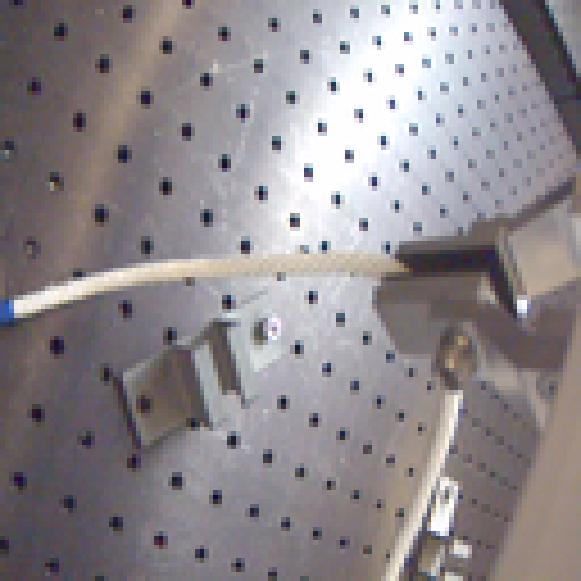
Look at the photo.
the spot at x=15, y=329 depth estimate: 19 centimeters
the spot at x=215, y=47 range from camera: 25 centimeters
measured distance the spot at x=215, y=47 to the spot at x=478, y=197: 25 centimeters
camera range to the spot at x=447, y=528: 36 centimeters
